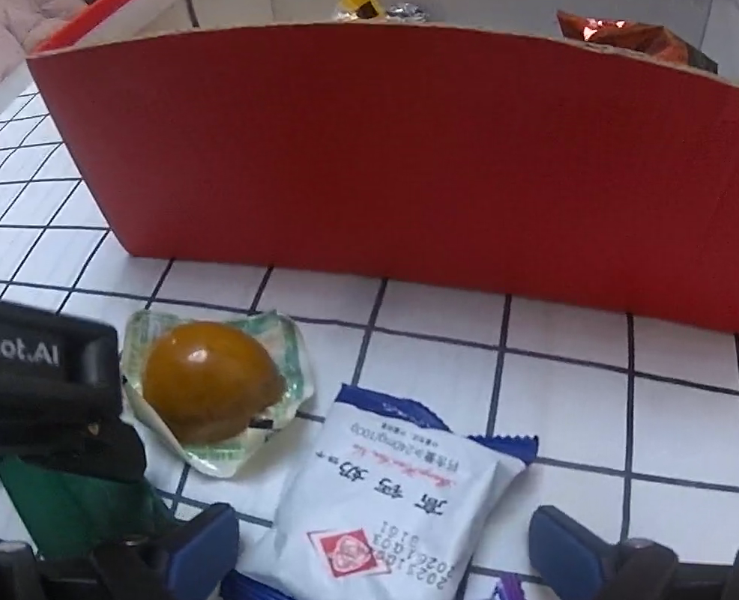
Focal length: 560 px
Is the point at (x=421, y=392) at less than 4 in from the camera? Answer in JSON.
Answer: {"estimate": false}
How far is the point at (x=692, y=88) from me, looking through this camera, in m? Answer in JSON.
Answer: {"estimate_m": 0.111}
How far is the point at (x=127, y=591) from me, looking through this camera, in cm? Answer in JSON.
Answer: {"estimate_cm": 6.8}
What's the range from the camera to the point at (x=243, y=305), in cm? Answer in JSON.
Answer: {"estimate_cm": 21.2}
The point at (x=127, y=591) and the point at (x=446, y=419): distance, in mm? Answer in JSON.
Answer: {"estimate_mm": 123}
